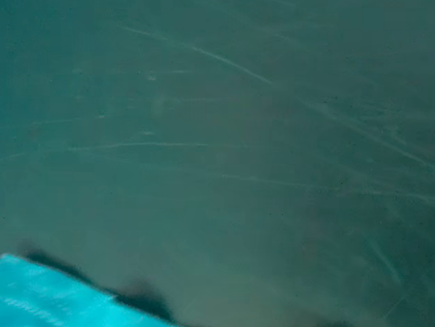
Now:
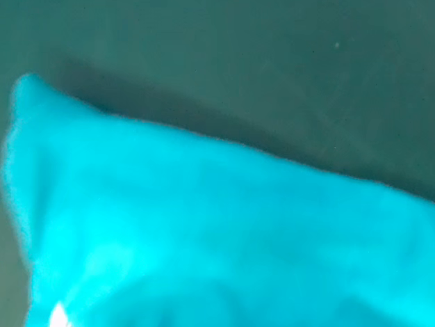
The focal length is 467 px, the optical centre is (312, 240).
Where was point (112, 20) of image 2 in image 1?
out of view
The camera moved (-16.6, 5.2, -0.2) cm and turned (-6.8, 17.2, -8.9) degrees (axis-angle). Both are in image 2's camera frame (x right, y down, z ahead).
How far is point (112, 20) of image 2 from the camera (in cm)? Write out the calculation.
In image 1: out of view, so can't triangulate
Depth ≈ 16.3 cm
